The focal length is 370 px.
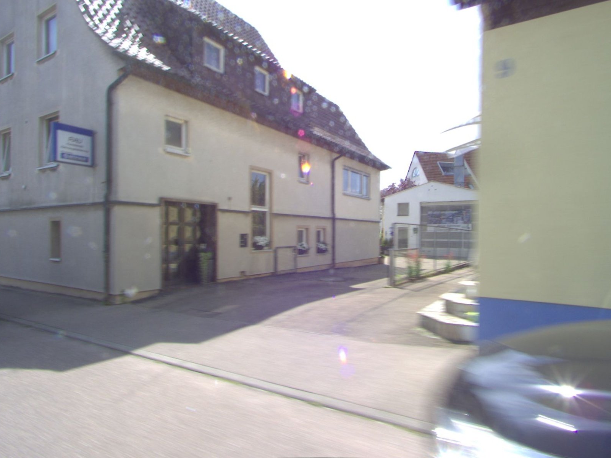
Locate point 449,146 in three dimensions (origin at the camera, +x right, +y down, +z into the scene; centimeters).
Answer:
(258, -143, 666)

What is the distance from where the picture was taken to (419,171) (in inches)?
2017

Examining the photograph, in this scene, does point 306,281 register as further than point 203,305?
Yes

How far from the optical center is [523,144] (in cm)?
401

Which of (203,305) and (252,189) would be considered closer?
(203,305)

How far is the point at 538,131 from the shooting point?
12.9ft

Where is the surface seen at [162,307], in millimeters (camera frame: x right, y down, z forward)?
(-2998, 1581, 7941)

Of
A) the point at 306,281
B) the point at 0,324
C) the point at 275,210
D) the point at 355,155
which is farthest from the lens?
the point at 355,155

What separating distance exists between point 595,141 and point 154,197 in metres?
8.29

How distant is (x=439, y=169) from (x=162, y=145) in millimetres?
47057

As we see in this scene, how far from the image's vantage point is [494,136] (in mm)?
4180

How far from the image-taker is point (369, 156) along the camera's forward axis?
60.7 feet

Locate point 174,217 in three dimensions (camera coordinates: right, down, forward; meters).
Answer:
(-4.01, -0.34, 11.68)

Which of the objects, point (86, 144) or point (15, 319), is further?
point (86, 144)

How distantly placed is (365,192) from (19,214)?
13.8m

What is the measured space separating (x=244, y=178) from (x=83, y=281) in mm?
4915

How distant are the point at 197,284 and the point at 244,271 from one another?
5.57ft

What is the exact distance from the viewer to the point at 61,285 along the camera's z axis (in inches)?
376

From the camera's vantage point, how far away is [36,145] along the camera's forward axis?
1042cm

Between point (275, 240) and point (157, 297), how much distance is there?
15.2ft

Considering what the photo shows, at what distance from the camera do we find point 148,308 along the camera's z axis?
25.6 feet

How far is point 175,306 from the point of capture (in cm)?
796

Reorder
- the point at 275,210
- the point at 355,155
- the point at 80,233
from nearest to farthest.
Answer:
the point at 80,233 < the point at 275,210 < the point at 355,155
